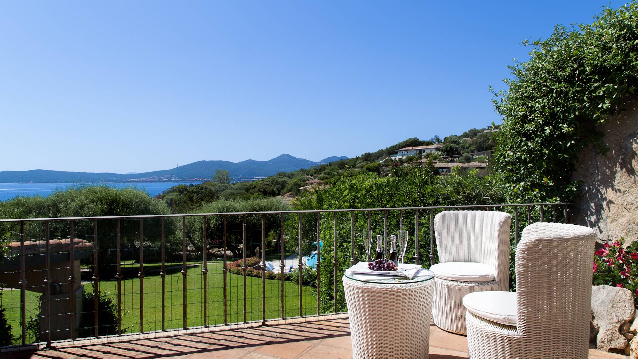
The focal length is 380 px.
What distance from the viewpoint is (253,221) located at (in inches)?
698

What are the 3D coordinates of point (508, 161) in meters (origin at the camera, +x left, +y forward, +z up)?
(-2.12, 4.23, 0.20)

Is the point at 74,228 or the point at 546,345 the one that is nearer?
the point at 546,345

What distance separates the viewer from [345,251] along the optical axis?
6418mm

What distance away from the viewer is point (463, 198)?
5.13 metres

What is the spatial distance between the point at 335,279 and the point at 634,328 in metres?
2.19

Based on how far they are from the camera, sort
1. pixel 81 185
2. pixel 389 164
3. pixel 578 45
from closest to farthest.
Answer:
1. pixel 578 45
2. pixel 81 185
3. pixel 389 164

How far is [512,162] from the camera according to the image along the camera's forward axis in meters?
4.20

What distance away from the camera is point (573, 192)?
12.3 feet

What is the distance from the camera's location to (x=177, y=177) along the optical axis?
39625 millimetres

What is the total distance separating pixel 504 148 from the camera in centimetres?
430

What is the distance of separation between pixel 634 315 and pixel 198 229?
17.2 m

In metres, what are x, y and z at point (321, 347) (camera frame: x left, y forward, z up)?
(-0.02, 2.70, -1.20)

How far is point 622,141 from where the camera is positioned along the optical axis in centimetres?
337

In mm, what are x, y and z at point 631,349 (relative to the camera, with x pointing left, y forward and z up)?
(-1920, 2320, -1045)

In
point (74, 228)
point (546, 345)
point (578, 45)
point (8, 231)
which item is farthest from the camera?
point (74, 228)

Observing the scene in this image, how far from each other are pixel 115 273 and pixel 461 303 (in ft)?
61.5

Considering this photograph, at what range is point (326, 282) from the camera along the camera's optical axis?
7.10 m

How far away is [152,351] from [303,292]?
10.9 metres

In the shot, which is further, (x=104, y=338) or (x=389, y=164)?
(x=389, y=164)

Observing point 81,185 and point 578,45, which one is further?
point 81,185

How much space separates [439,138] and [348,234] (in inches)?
1707

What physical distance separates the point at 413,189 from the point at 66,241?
664 cm
